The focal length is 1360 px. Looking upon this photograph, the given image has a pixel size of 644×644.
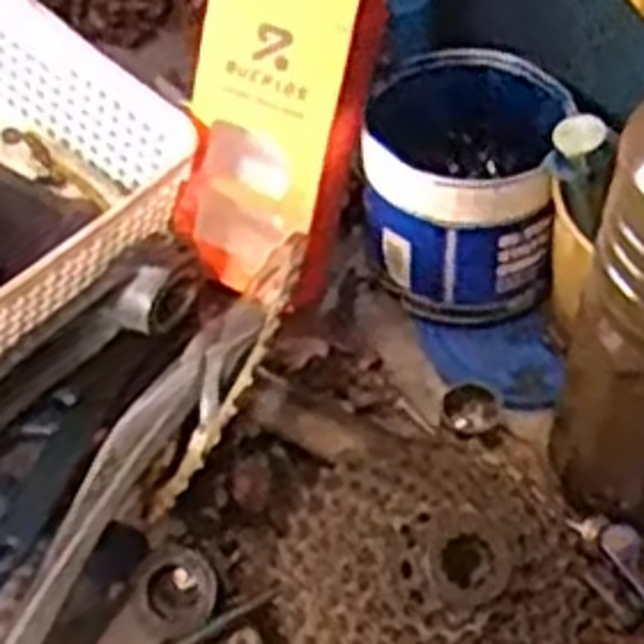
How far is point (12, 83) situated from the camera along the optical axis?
0.736 metres

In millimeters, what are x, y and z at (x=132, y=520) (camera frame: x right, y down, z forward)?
(-84, 88, 607)

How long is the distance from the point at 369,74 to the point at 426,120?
6.2 centimetres

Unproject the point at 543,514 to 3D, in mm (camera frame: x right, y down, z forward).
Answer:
(97, 84, 592)

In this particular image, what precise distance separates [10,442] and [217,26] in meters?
0.219

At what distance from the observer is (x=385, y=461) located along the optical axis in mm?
595

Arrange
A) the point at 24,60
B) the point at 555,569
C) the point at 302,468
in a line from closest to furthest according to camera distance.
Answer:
the point at 555,569 < the point at 302,468 < the point at 24,60

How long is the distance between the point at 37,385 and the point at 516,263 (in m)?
0.235

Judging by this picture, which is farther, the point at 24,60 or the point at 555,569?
the point at 24,60

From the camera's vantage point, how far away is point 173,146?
0.687 m

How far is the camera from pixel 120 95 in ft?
2.302

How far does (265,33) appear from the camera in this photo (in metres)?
0.632

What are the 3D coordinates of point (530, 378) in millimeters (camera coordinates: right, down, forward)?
(103, 28, 667)

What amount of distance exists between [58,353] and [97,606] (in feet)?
0.399

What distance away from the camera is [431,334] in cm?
69.1

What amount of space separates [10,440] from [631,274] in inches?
12.26

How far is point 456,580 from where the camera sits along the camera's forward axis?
549 millimetres

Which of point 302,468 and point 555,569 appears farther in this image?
point 302,468

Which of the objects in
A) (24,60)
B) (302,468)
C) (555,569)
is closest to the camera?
(555,569)

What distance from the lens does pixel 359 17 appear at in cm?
62.0

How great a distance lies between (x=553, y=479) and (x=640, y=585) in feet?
0.204

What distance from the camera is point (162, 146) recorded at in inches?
27.16
